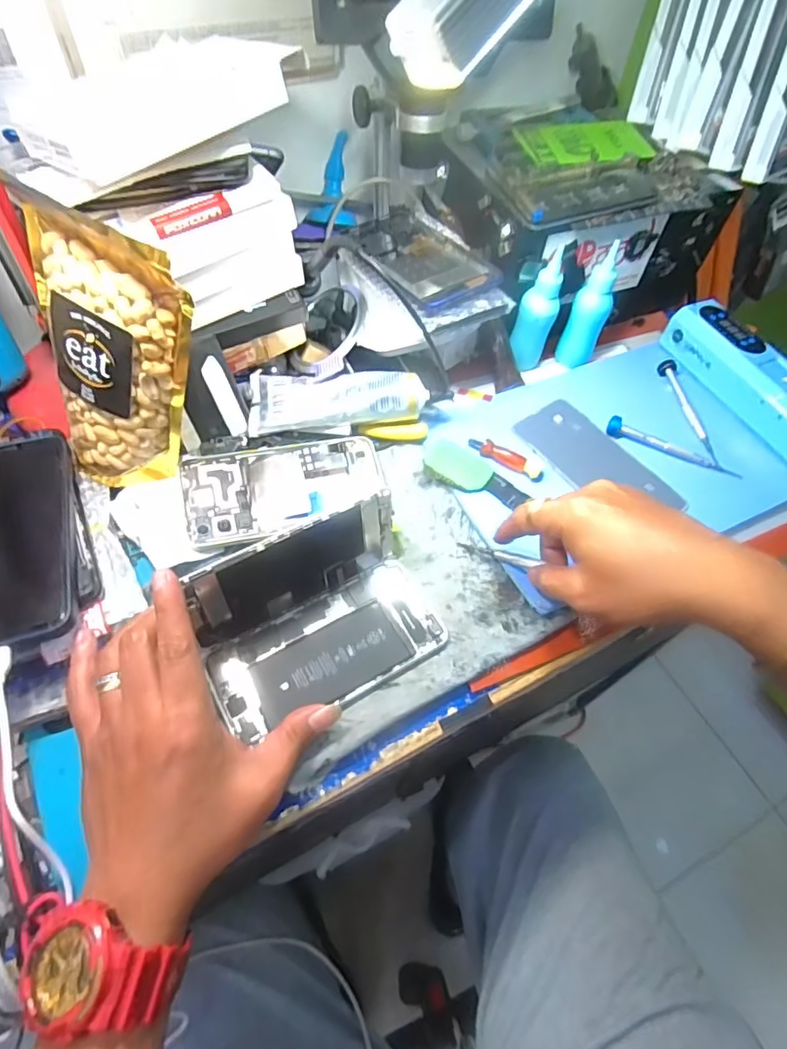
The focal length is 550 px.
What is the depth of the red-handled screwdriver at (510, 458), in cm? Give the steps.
Edge pixels: (469, 439), (543, 477)
Real size parallel to the image plane ≈ 7.1 cm
Apparent size = √((543 - 469)² + (477 - 439)²) = 83 px
Distance from the camera = focal length × real size / apparent size = 550 × 7.1 / 83 = 47.0 cm
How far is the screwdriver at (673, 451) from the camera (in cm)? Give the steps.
Edge pixels: (610, 419), (736, 477)
Real size parallel to the image plane ≈ 12.2 cm
Apparent size = √((736 - 610)² + (477 - 419)²) = 139 px
Distance from the camera = focal length × real size / apparent size = 550 × 12.2 / 139 = 48.3 cm
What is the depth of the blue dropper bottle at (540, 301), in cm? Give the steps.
Edge pixels: (563, 244), (516, 367)
Real size parallel to the image plane ≈ 12.1 cm
Apparent size = √((563 - 516)² + (367 - 244)²) = 132 px
Distance from the camera = focal length × real size / apparent size = 550 × 12.1 / 132 = 50.4 cm
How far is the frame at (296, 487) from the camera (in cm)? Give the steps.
Edge pixels: (183, 506), (382, 473)
Real size parallel to the image plane ≈ 15.8 cm
Apparent size = √((382 - 183)² + (506 - 473)²) = 202 px
Distance from the camera = focal length × real size / apparent size = 550 × 15.8 / 202 = 43.0 cm
